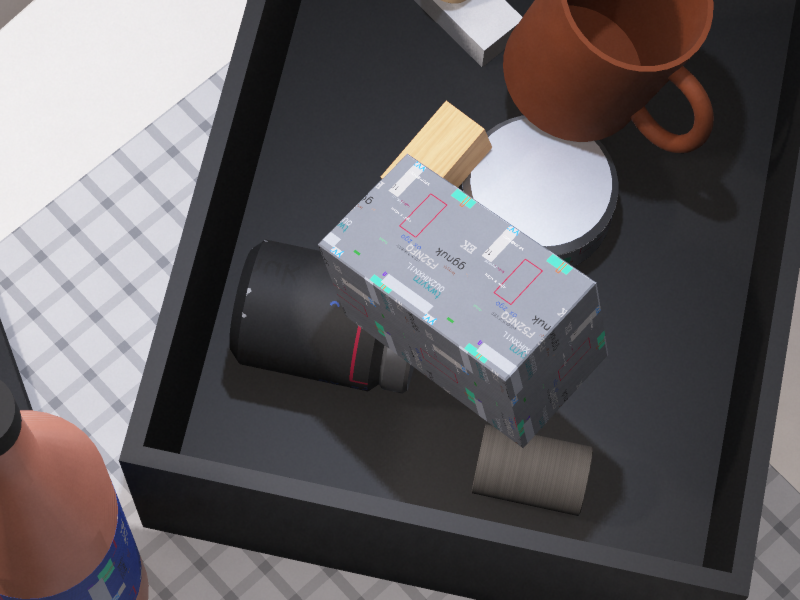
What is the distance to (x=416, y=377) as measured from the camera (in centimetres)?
109.8

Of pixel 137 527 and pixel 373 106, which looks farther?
pixel 373 106

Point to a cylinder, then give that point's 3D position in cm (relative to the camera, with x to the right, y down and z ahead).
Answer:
[533,471], at (6.8, 8.8, 104.3)

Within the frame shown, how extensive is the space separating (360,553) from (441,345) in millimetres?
130

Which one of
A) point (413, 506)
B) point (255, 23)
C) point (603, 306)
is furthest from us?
point (603, 306)

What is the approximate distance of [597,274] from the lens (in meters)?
1.122

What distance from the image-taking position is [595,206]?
3.604ft

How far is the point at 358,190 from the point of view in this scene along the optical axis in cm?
113.7

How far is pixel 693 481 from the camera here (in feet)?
3.542

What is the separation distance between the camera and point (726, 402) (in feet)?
3.597

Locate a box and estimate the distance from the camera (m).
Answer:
(466,299), 0.947 m

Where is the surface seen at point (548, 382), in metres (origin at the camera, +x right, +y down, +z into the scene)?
(0.070, 0.039, 0.964)

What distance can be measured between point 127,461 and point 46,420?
0.090 meters

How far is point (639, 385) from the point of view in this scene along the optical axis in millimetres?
1099

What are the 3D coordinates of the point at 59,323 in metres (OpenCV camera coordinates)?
(-0.186, 0.013, 1.107)

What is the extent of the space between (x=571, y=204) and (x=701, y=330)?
10.0cm

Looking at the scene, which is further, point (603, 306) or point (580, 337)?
point (603, 306)

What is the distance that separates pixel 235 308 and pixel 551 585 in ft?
0.705

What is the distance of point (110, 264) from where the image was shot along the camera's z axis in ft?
3.677
